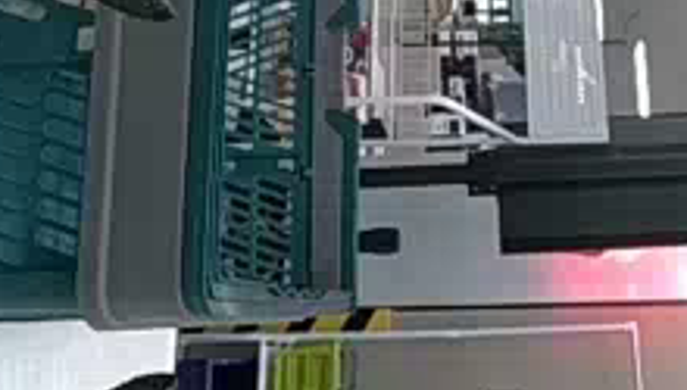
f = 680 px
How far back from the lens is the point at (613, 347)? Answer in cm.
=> 212.9 cm
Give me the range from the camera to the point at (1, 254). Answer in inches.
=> 13.5 in
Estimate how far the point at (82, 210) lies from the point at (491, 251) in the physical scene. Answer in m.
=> 2.101 m
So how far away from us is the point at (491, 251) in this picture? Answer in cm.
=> 231.3 cm
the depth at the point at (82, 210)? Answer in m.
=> 0.318 m
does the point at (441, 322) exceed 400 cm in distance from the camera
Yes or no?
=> No
